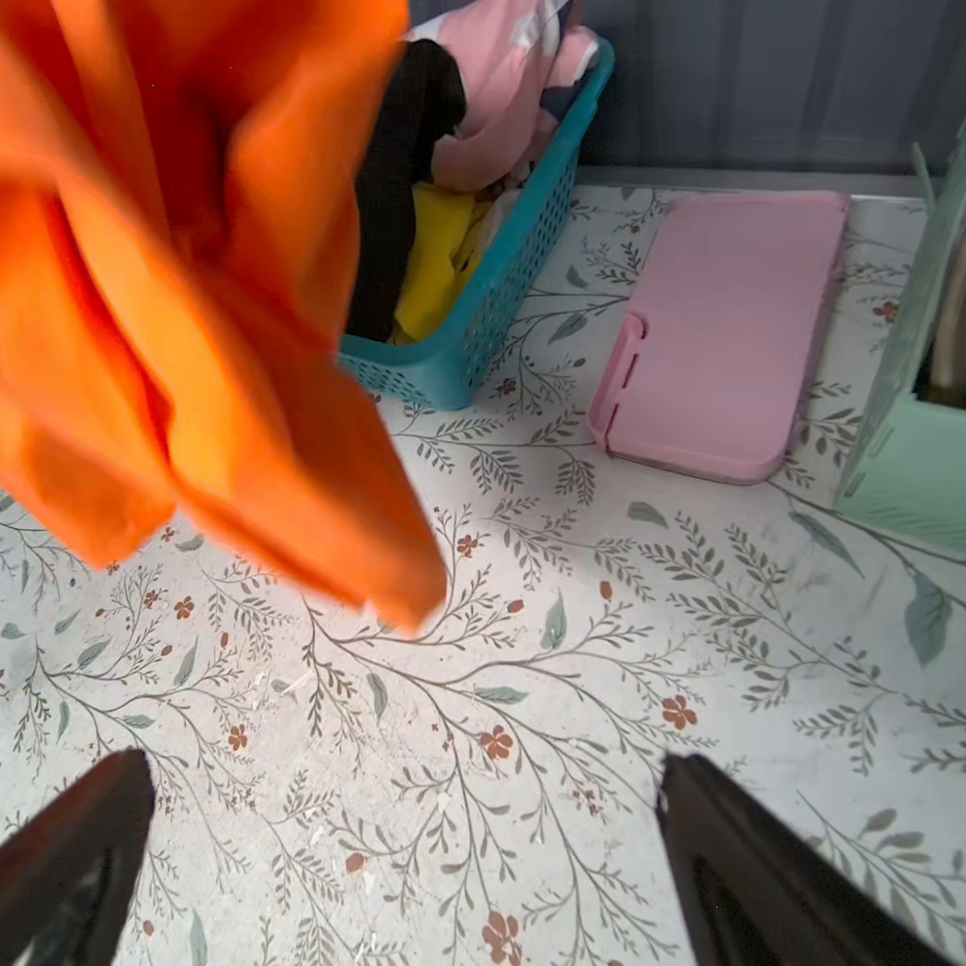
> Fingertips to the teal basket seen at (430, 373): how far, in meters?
0.239 m
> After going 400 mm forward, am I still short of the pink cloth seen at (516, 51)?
No
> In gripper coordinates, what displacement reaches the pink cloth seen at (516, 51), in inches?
Right by 2.1 in; up by 5.8 in; forward by 11.5 in
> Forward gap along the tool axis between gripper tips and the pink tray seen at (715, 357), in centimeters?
24.9 cm
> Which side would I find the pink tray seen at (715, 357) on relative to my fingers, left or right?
Right
